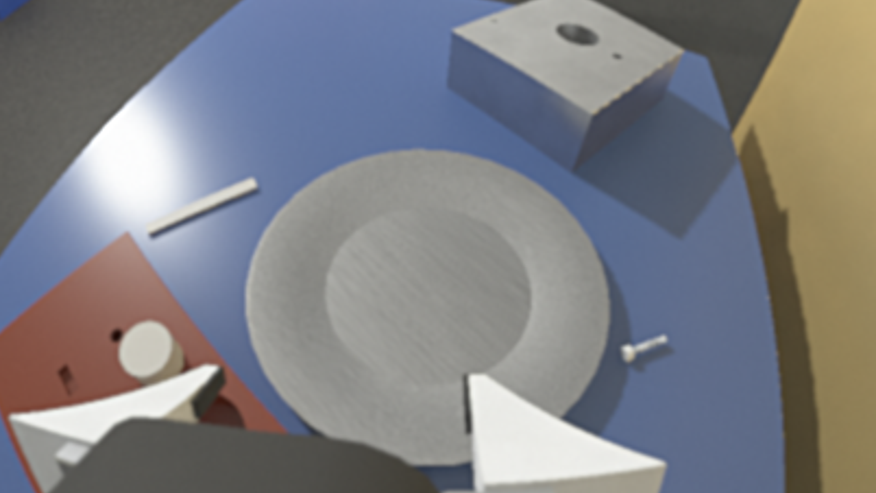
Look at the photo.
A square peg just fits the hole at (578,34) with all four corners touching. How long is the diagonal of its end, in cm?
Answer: About 5 centimetres
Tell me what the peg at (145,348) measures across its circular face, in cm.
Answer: About 3 centimetres
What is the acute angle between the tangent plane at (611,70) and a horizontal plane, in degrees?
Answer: About 0°
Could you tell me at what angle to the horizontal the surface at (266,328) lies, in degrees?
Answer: About 11°
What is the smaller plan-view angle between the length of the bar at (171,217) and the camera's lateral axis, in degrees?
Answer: About 33°
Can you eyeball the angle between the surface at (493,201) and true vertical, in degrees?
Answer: About 76°
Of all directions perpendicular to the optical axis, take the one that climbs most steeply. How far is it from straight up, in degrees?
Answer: About 54°
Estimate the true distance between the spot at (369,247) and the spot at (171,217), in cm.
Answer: About 17 centimetres
